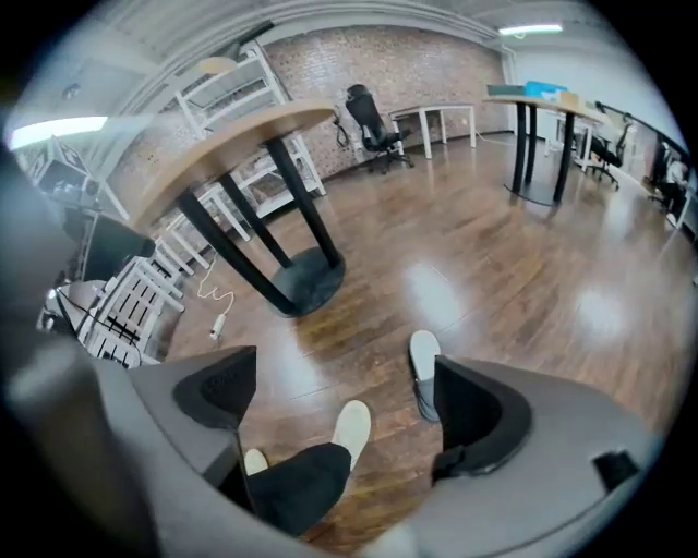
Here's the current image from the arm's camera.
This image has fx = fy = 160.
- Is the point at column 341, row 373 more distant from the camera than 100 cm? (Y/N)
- N
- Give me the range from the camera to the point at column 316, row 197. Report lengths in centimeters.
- It's 215 cm away.
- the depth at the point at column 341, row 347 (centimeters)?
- About 70 cm from the camera.
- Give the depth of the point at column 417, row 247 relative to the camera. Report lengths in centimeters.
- Roughly 95 cm.
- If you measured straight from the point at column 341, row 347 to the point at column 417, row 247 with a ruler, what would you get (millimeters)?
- Approximately 706 mm.
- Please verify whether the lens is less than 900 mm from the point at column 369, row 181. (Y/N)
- N
